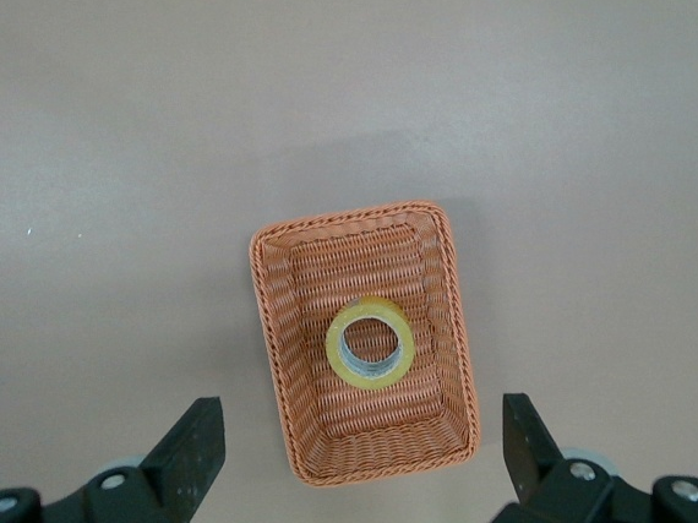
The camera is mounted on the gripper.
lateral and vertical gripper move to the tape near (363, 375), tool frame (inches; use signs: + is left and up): [+1, -7]
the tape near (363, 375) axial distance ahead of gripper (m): 0.41
